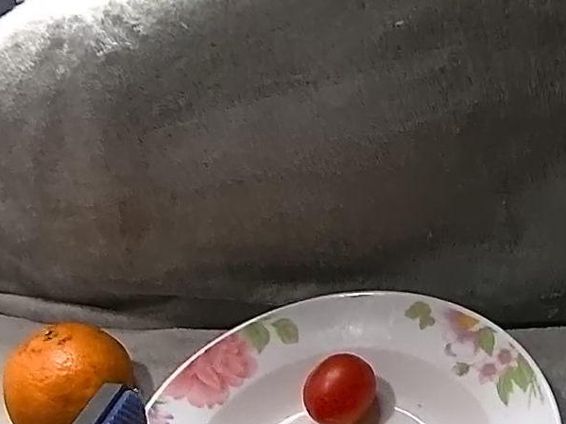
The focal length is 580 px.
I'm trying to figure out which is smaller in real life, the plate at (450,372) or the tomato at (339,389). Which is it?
tomato
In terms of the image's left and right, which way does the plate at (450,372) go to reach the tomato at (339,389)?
left
